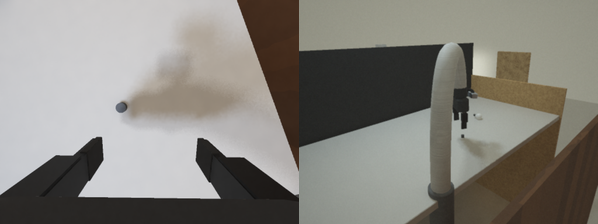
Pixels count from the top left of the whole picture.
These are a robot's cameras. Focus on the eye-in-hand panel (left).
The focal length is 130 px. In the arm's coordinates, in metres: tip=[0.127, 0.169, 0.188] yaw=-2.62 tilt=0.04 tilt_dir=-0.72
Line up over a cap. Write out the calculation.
Cap: pixel (121, 107)
Going straight down, the gripper lands at: (150, 124)
Error right in the image ≈ -0.050 m
Error up in the image ≈ 0.033 m
Image right, in the arm's axes = (cos(yaw), sin(yaw)) = (cos(-2.62), sin(-2.62)) = (-0.867, -0.498)
Image up, in the arm's axes = (-sin(yaw), cos(yaw)) = (0.498, -0.867)
Move = error right × image right + error up × image up = -0.050 × (-0.867, -0.498) + 0.033 × (0.498, -0.867) = (0.060, -0.004) m
Goal = tip + move = (0.127, 0.169) + (0.060, -0.004) = (0.187, 0.165) m
Length of the move = √(0.060² + (-0.004)²) = 0.060 m
Lined up before moving (within 0.02 m)? 0.060 ≥ 0.02, so no
